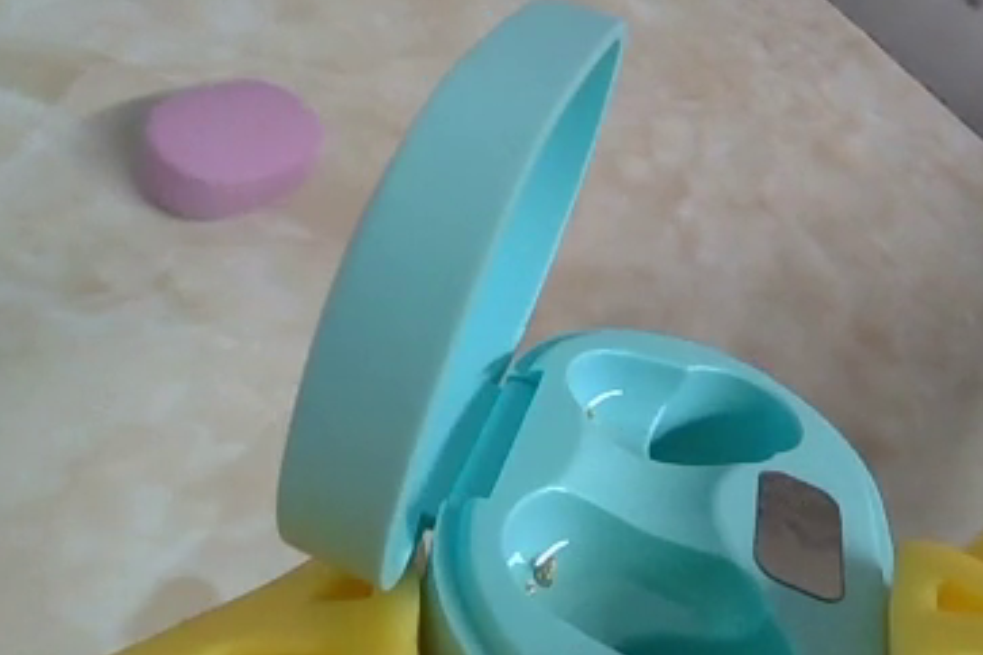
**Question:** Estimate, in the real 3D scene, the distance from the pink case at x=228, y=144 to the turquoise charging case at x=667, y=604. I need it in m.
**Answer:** It comes to 0.296 meters.

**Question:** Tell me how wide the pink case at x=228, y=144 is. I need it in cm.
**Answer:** Probably around 6.0 centimeters.

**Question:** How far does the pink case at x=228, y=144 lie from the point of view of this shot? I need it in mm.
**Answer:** The pink case at x=228, y=144 sits about 343 millimeters away.

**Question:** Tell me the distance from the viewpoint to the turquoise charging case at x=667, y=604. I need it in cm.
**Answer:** The turquoise charging case at x=667, y=604 sits about 8.7 centimeters away.

